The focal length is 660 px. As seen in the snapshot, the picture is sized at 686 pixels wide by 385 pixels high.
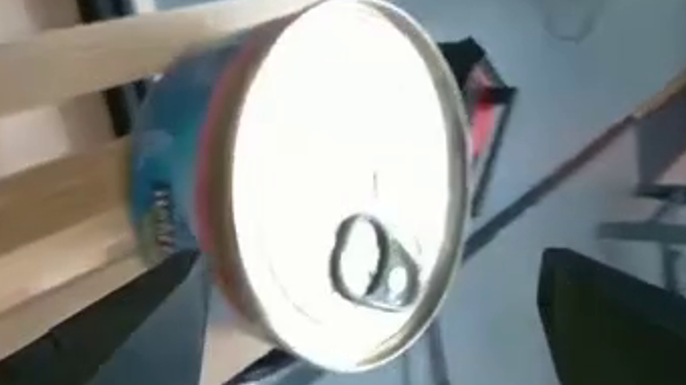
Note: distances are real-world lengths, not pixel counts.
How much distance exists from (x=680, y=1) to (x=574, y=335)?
4.468 metres

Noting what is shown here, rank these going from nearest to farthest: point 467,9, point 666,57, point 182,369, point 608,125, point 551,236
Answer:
point 182,369
point 467,9
point 551,236
point 608,125
point 666,57

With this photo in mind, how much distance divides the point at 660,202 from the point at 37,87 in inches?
143.99

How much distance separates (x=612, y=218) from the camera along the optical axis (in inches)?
126.26

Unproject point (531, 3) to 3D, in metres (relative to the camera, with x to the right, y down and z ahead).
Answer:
(0.738, -0.743, 2.555)

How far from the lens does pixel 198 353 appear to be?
0.097 m

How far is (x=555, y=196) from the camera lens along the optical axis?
2746mm

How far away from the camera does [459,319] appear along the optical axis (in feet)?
7.271

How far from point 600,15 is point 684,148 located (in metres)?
1.214

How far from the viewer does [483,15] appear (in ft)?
7.480

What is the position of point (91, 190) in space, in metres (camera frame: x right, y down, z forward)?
(-0.055, 0.000, 0.142)

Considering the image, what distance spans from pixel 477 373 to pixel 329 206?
7.626 ft

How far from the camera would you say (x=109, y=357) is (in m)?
0.067

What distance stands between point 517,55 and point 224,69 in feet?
8.128

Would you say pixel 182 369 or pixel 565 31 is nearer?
pixel 182 369

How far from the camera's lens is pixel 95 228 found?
0.143 meters

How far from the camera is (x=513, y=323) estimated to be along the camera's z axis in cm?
252.3

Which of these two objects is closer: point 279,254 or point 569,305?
point 569,305

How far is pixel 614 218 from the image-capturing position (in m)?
3.225

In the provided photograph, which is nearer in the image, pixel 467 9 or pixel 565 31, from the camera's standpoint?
pixel 467 9

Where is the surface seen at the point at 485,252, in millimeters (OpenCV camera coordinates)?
(500, 212, 2337)

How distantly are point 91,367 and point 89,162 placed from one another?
86 millimetres

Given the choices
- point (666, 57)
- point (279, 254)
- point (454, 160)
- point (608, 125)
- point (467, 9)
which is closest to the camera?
point (279, 254)
